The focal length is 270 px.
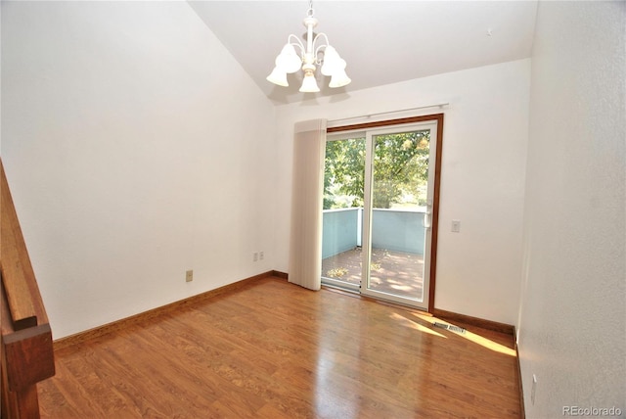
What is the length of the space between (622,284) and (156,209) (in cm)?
312

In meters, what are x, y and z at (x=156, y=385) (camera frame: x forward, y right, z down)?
(1.82, -1.06, 1.19)

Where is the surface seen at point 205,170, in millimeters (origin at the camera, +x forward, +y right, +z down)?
(3180, -1266, -457)

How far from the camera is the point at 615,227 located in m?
0.58

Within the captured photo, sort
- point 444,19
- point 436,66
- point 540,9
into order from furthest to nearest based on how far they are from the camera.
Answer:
1. point 436,66
2. point 444,19
3. point 540,9

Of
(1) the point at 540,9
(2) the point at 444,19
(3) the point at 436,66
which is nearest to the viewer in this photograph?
(1) the point at 540,9

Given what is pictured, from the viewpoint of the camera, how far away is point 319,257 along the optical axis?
363 cm

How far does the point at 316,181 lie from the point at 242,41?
1.86m

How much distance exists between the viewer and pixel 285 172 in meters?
4.02

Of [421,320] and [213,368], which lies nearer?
[213,368]

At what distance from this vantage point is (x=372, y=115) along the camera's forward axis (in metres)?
3.23

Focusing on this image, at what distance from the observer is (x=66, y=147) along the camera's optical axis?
2.15m

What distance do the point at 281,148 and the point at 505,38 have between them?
2.80m

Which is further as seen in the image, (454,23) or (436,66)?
(436,66)

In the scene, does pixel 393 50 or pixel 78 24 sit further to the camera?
pixel 393 50

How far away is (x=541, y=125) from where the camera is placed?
1657 mm

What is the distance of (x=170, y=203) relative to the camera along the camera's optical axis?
2854mm

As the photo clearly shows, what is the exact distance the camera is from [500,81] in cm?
254

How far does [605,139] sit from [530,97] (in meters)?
2.21

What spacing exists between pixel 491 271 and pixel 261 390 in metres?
2.33

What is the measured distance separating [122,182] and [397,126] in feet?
9.53

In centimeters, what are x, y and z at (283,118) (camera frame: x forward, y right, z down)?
(400, -44, -134)

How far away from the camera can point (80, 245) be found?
225 centimetres
